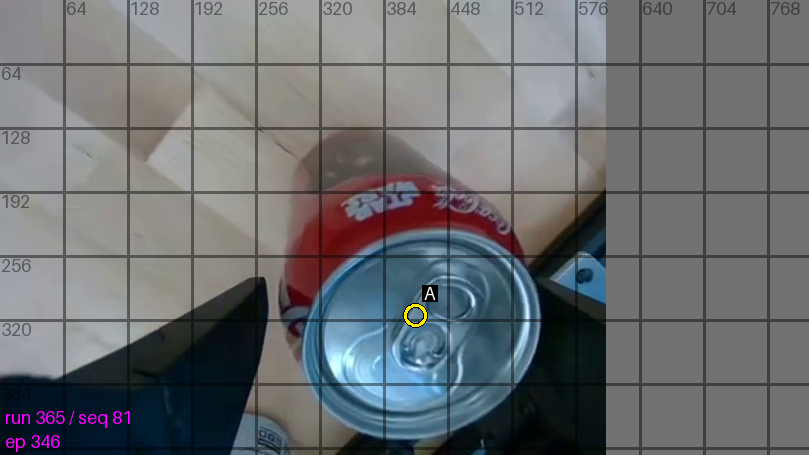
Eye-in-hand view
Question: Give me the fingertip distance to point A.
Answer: 2.8 cm

